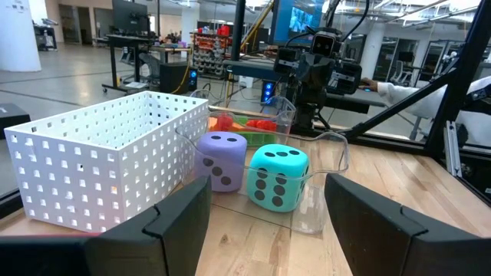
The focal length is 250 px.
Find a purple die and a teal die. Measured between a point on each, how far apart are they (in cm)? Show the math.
Purple die: at (222, 146), depth ≈ 39.2 cm
Teal die: at (275, 192), depth ≈ 36.6 cm
Gap across the image ≈ 10.4 cm
Depth gap = 39.2 - 36.6 = 2.6 cm
Total distance = √(gap across the image² + depth gap²) = √(10.4² + 2.6²) = 10.7 cm
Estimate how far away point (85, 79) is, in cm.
497.6
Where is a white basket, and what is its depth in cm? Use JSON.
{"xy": [96, 160], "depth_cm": 26.3}
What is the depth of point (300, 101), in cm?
71.1
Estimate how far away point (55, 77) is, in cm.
489.7
